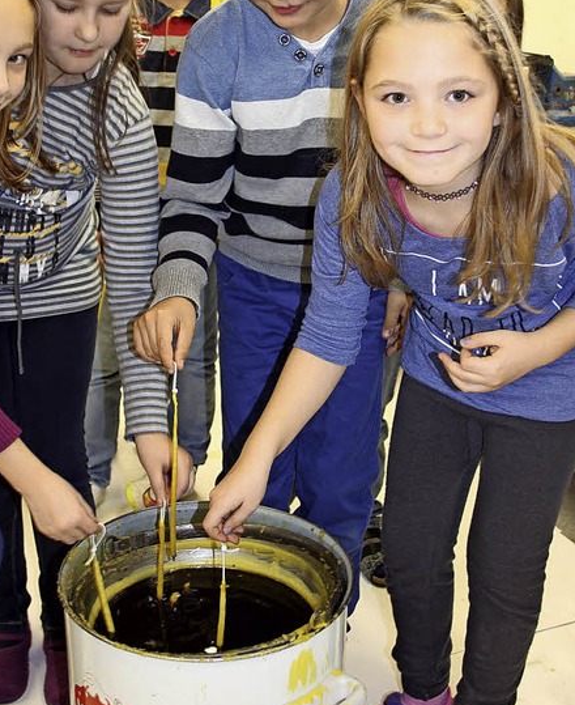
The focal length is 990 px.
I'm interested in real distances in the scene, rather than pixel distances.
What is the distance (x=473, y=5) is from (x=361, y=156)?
0.66ft

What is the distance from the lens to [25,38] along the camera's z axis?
1085 mm

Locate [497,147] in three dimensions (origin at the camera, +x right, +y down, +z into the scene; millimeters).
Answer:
(223, -219, 1058)

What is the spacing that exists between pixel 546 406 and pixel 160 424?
1.56ft

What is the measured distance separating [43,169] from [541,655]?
110 centimetres

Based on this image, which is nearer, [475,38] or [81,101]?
[475,38]

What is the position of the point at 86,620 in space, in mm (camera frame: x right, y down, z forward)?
(-212, 282, 1044)

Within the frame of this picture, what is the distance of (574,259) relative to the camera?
1.14m

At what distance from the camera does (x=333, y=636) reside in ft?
3.40

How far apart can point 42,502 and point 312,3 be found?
701mm

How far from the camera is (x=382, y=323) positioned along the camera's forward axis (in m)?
1.43

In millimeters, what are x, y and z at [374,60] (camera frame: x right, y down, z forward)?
(92, -309, 1043)

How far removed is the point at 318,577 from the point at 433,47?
60 centimetres

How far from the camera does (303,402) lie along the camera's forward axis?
1.20 metres

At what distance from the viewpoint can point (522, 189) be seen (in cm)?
105

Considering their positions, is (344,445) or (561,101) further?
(561,101)

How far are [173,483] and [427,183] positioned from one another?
0.44 meters

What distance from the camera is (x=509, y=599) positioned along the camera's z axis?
124 centimetres

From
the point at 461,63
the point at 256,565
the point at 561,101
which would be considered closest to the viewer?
the point at 461,63

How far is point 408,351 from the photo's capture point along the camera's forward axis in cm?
128

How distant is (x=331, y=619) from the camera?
1009 millimetres

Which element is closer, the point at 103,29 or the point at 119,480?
the point at 103,29

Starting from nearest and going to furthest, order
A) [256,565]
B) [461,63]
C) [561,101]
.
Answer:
[461,63]
[256,565]
[561,101]
